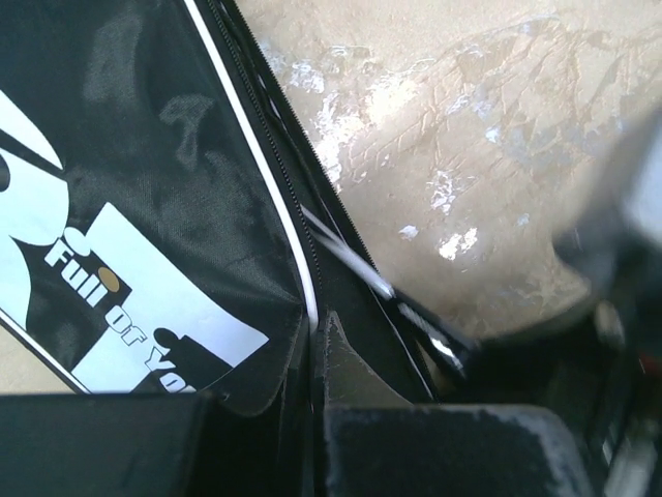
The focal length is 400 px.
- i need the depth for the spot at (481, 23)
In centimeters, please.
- ~23.5 cm
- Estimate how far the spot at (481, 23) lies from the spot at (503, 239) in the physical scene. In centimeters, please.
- ~12.8 cm
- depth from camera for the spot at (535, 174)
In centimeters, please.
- ~23.9 cm
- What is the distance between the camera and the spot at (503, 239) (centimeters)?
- ~23.7 cm
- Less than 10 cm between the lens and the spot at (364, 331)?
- no
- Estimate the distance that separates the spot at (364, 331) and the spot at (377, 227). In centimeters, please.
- ~5.9 cm
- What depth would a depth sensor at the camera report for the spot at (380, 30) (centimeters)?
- ~23.0 cm
